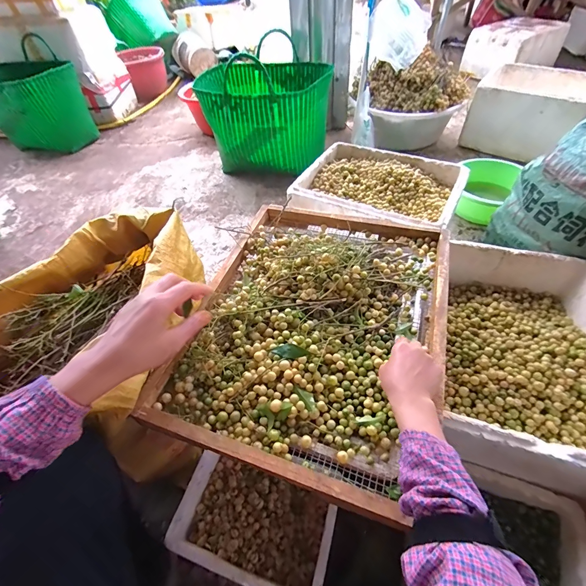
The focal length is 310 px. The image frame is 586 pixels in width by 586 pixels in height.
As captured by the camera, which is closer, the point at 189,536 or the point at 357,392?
the point at 357,392

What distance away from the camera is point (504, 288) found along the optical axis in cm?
83.9

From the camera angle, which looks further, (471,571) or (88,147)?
(88,147)

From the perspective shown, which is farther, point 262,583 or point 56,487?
point 56,487

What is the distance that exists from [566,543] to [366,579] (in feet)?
1.163

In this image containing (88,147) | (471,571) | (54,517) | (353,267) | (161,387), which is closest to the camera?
(471,571)

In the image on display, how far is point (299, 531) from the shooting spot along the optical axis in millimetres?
606

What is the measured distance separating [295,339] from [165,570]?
0.537m

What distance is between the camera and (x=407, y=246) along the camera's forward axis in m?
0.732

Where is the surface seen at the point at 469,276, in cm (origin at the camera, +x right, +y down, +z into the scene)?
(48.2, -4.4, 85.1)

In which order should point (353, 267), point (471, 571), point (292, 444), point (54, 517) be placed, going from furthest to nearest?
point (54, 517)
point (353, 267)
point (292, 444)
point (471, 571)

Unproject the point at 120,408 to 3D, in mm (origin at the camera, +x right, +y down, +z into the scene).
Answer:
(-268, 179, 484)

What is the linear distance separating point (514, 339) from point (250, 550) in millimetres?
689

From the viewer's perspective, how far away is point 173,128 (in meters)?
2.354

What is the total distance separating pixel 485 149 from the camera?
1.681 metres

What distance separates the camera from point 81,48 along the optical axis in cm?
203.9

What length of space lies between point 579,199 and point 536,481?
0.587 meters

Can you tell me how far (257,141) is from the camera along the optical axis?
1.464 metres

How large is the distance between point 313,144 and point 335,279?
121.4 cm

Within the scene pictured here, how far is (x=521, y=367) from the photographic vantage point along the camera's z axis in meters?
0.637

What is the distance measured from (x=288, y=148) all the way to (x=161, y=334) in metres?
1.372

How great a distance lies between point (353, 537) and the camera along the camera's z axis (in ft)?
2.120

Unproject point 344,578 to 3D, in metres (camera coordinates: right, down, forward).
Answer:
(0.100, 0.552, 0.602)
